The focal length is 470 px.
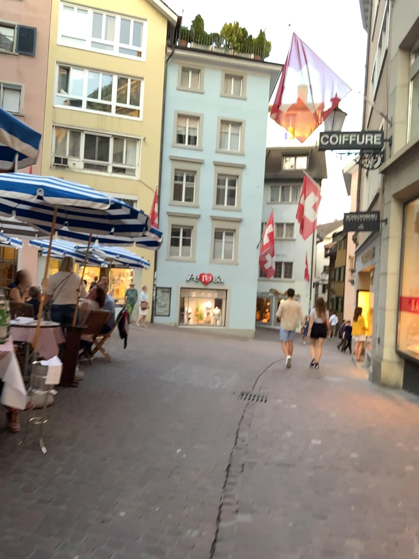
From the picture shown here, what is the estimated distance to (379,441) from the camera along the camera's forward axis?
4516mm

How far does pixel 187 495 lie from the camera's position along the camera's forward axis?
3121 mm

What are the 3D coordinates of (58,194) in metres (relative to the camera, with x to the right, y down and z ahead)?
(-1.35, -0.71, 4.22)

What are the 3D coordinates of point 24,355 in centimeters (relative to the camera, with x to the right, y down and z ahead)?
(-139, 62, 350)

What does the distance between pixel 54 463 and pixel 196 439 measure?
4.54 ft

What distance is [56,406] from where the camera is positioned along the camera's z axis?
192 inches

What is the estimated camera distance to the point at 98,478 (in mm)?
3225

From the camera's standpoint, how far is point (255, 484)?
11.2 ft

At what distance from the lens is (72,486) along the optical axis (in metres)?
3.05

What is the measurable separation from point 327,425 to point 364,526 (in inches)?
84.1

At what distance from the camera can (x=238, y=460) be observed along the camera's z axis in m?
3.88

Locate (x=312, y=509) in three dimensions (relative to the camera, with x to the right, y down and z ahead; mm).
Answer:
(677, 1540, 3055)

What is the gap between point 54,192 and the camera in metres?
4.16

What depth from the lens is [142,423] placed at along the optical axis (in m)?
4.59
